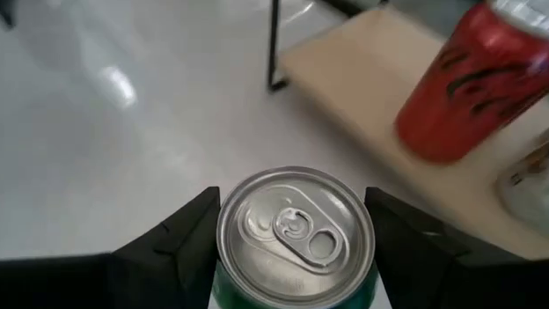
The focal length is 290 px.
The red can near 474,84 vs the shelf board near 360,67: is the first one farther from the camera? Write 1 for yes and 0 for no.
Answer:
0
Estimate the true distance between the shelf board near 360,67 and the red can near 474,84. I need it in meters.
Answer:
0.150 meters
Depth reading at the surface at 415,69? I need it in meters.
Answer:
0.325 meters
